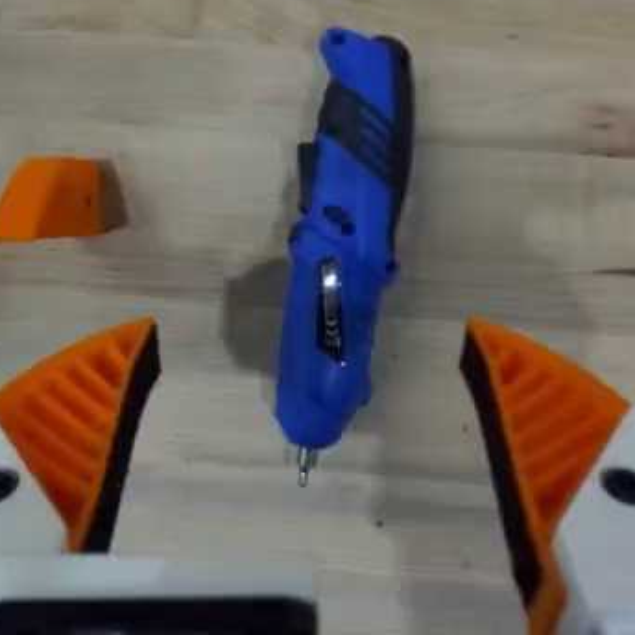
the blue screwdriver at <342, 248> overall length - 225 millimetres.
the blue screwdriver at <342, 248> width estimate - 53 millimetres.
